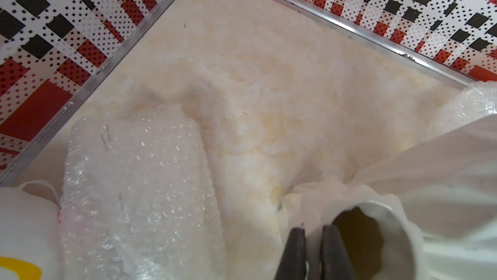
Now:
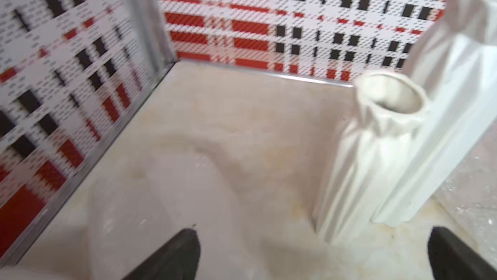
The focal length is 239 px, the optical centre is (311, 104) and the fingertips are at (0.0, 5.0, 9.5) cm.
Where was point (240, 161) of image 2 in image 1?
[237, 119]
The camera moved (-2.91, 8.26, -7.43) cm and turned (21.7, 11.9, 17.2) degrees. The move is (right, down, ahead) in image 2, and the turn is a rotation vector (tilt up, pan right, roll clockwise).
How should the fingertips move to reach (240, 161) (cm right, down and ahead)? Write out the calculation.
In image 1: (237, 119)
Lens distortion: small
Without the rotation = (237, 119) rotated by (-21.7, -11.9, -17.2) degrees = (189, 259)
Parallax in y = 259 - 161 = 98 px
Pixels from centre = 259 - 104 = 155 px
Depth = (focal length × move down - pixels from centre × move ahead) / parallax = (239 × 8.26 - 155 × (-7.43)) / 98 = (1974.14 - (-1151.65)) / 98 = 3125.79 / 98 = 31.9 cm
Right of the camera ≈ -9.4 cm
Down from the camera ≈ 7.1 cm
From the fingertips = (right, down, depth) - fingertips = (-9.4, 7.1, 31.9) - (0.0, 5.0, 9.5) = (-9.4, 2.1, 22.4) cm
Between the fingers? no
